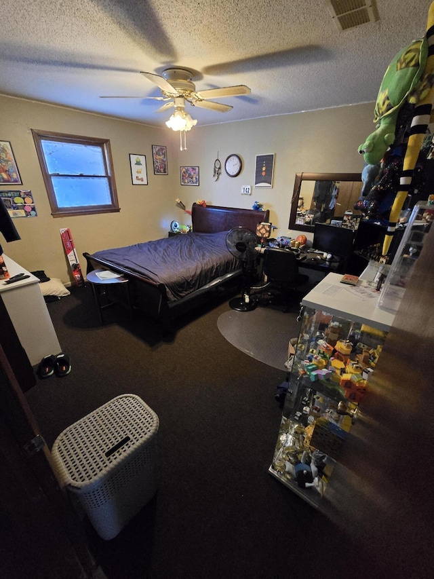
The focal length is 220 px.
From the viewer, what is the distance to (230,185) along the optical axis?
3.96 m

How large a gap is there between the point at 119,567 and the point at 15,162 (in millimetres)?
4011

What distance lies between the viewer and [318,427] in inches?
47.3

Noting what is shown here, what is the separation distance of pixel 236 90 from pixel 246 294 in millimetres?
2196

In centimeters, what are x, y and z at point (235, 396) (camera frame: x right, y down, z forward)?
(15, 88, 183)

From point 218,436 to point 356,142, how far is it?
350cm

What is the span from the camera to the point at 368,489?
1.59 feet

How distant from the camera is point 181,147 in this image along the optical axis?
3.89 meters

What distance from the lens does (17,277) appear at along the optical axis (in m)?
1.90

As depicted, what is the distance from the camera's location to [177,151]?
447cm

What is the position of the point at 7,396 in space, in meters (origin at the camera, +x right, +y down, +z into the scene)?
(-0.50, 0.26, 0.53)

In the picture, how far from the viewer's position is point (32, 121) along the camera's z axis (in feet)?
9.34

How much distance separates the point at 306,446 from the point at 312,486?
0.18 meters

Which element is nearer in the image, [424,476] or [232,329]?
[424,476]

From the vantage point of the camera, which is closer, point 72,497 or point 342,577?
point 342,577

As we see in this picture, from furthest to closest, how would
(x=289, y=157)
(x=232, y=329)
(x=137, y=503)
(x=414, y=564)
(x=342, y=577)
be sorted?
1. (x=289, y=157)
2. (x=232, y=329)
3. (x=137, y=503)
4. (x=342, y=577)
5. (x=414, y=564)

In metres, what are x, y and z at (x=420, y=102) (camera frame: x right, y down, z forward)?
(0.72, -0.66, 0.79)

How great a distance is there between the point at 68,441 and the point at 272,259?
2487 mm

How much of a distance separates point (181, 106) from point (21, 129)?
2223mm

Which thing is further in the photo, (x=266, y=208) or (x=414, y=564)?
(x=266, y=208)

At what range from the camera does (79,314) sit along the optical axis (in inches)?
114

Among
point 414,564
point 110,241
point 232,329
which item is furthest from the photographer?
point 110,241

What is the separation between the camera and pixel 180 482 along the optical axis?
131 centimetres
